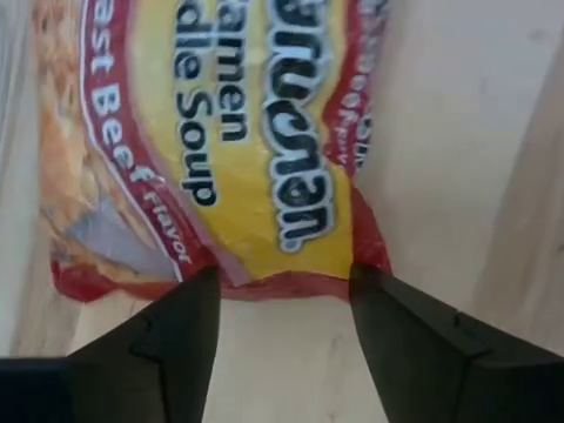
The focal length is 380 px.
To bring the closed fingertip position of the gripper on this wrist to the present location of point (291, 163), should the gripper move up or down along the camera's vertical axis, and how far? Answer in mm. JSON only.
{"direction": "up", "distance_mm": 31}

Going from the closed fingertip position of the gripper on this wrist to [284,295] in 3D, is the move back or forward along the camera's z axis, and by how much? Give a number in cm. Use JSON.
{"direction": "forward", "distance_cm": 1.8}

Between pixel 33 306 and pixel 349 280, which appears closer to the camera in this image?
pixel 349 280

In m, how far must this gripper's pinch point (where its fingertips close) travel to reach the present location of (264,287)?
0.011

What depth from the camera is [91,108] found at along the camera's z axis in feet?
0.312

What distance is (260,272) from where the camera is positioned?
10.5cm

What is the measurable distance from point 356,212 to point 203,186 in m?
0.039

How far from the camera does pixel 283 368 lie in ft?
0.446

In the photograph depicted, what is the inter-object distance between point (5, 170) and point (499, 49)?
0.187 metres

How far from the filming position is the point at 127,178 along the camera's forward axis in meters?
0.097

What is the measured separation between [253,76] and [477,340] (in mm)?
67

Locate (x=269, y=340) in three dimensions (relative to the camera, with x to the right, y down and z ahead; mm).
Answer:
(-5, 46, 136)

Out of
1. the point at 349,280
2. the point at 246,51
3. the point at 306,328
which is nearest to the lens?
the point at 246,51

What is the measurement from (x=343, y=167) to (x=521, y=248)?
0.071 meters

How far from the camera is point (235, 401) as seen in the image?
5.49 inches

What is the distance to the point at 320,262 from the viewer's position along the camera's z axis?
0.102 m

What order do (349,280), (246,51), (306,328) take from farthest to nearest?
(306,328)
(349,280)
(246,51)

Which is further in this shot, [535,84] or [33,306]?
[33,306]

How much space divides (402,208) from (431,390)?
0.068 m

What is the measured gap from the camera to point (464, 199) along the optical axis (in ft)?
0.407

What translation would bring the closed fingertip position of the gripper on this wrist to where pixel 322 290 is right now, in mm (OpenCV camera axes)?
(10, 5, 13)

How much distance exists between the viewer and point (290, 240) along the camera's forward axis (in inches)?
3.84

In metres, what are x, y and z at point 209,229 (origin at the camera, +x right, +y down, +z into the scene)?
(-0.019, 0.005, 0.098)

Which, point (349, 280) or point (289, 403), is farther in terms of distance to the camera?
point (289, 403)

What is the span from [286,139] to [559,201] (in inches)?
3.57

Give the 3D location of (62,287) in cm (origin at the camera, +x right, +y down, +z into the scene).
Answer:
(-7.7, 2.7, 12.8)

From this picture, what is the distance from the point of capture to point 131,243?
0.108m
